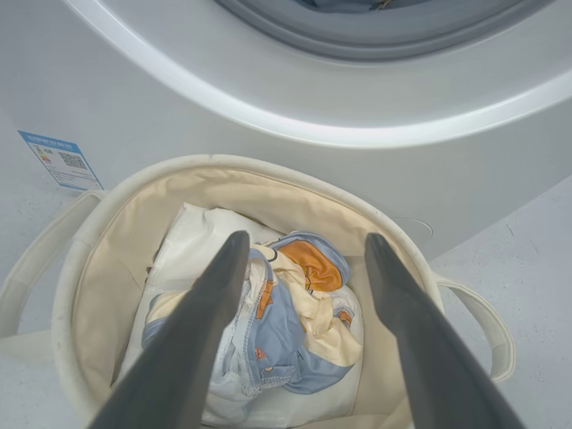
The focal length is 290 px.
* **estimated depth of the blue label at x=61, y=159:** 40.5 cm.
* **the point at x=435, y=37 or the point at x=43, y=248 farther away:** The point at x=43, y=248.
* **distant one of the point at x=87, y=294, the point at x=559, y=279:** The point at x=559, y=279.
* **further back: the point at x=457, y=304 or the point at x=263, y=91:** The point at x=457, y=304.
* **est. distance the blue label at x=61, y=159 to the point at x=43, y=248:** 15.6 cm.
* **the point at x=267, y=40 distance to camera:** 23.5 cm.
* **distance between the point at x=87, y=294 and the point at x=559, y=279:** 83.0 cm.
